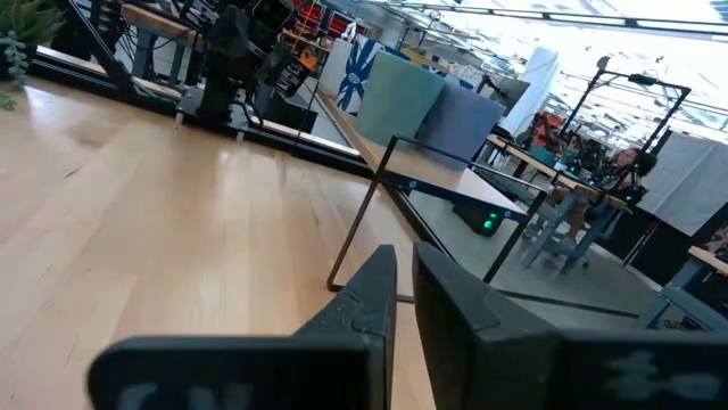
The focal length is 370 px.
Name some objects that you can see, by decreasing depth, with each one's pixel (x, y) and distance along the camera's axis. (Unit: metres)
wooden workbench: [567, 181]; 3.069 m
wooden workbench: [701, 263]; 2.347 m
wooden workbench: [134, 15]; 1.593 m
blue and white pillow: [360, 63]; 0.501 m
wooden workbench: [406, 160]; 0.427 m
green fabric bin: [399, 93]; 0.418 m
wooden workbench: [117, 222]; 0.357 m

